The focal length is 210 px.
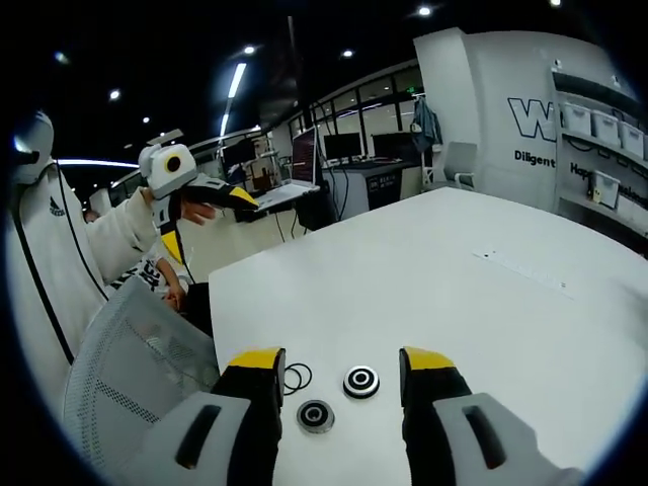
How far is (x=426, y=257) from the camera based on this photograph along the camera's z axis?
0.465 metres

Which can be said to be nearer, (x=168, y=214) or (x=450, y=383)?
(x=450, y=383)

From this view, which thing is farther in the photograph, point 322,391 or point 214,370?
point 214,370

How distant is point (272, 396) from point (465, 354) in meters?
0.277

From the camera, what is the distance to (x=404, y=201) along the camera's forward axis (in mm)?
866

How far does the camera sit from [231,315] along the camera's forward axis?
389mm

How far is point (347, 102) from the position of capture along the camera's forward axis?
3913 mm

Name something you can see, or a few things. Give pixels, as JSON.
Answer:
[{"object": "wall lettering", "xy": [542, 160]}]

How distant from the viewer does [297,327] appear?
34.3cm

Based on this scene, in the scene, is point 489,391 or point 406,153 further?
point 406,153

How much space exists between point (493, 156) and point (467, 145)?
322 mm

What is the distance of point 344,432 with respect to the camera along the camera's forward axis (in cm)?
17.5

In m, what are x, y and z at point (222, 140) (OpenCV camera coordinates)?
(-3.058, -2.999, 4.797)

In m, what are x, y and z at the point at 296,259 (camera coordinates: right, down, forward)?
(-0.098, 0.029, 0.561)

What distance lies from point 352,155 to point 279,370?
9.823ft

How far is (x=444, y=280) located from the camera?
1.245ft

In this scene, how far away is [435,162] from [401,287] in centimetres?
238.1

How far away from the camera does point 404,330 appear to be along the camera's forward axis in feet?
0.980
